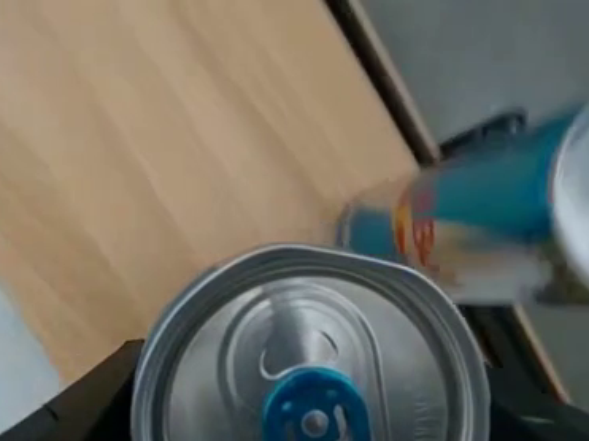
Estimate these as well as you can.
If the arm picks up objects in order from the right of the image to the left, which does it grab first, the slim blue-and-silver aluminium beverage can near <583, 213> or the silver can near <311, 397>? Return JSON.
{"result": "the slim blue-and-silver aluminium beverage can"}
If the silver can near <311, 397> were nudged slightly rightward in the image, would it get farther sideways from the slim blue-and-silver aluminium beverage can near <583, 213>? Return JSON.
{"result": "no"}
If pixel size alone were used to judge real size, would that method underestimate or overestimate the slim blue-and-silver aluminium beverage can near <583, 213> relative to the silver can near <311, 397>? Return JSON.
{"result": "underestimate"}
